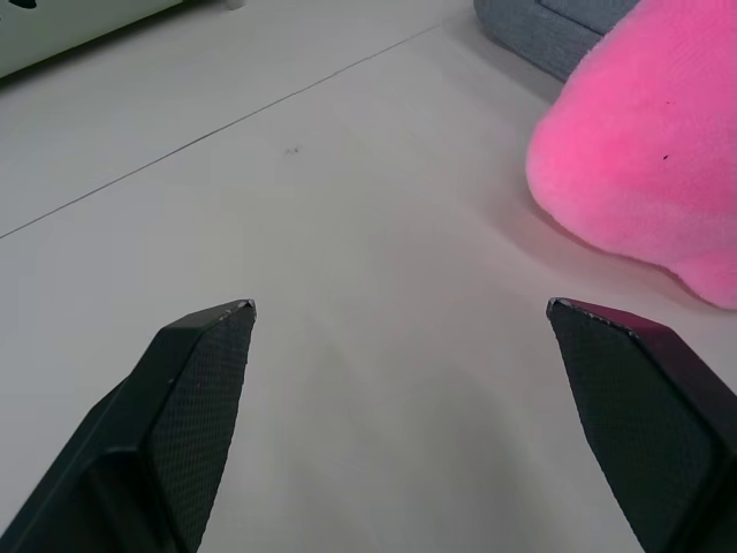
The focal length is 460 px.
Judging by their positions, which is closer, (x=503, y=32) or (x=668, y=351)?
(x=668, y=351)

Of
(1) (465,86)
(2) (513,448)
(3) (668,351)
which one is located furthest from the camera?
(1) (465,86)

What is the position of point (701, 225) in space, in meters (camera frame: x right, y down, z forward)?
(0.104, -0.015, 0.139)

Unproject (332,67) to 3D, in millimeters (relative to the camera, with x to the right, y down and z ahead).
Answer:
(-22, -125, 273)

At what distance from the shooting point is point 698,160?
0.128m

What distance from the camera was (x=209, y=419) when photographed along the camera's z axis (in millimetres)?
74

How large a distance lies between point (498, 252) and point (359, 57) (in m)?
0.170

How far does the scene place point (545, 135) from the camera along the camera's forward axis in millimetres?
169

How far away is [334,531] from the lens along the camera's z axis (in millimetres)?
116

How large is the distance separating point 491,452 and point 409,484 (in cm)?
2.4

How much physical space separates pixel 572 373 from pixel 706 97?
90mm

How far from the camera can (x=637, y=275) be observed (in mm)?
159

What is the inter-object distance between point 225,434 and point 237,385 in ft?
0.035

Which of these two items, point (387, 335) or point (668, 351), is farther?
point (387, 335)

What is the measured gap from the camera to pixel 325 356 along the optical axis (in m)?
0.152

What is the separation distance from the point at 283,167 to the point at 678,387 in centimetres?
19.6

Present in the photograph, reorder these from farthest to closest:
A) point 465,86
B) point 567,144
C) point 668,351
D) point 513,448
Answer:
point 465,86, point 567,144, point 513,448, point 668,351

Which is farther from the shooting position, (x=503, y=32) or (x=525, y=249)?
(x=503, y=32)

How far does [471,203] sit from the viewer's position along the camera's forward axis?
191mm

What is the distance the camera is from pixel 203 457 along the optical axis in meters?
0.072

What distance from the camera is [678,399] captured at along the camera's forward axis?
0.061 meters

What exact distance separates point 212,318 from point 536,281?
0.120 m

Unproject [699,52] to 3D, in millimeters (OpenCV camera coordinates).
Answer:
(89, -60, 121)
